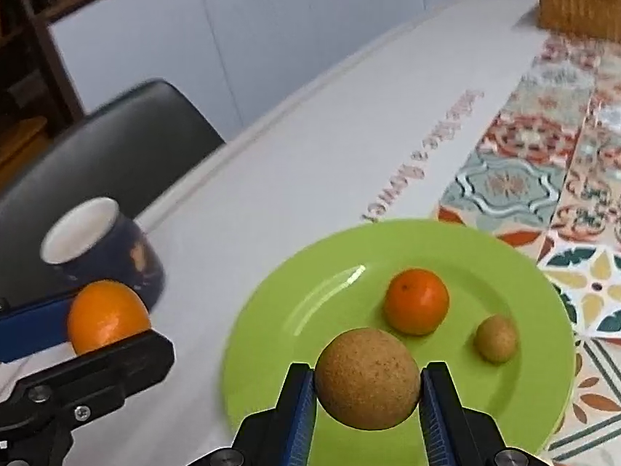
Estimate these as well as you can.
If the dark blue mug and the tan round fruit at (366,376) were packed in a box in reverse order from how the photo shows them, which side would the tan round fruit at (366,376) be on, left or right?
Left
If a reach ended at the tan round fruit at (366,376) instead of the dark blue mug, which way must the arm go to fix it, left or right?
Left
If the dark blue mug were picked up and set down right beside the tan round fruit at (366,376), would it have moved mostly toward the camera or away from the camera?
Toward the camera
